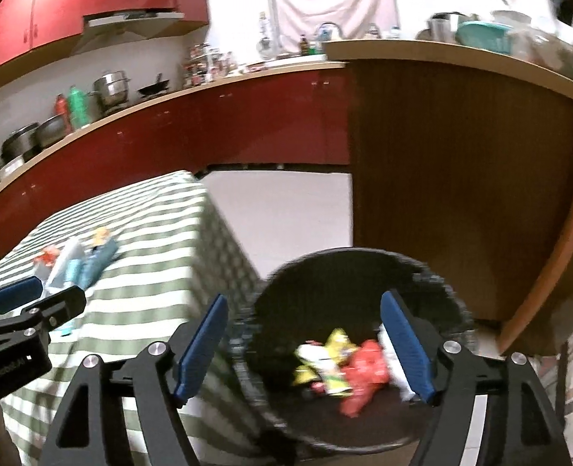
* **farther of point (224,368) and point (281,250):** point (281,250)
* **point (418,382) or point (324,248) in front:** point (418,382)
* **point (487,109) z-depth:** 319 mm
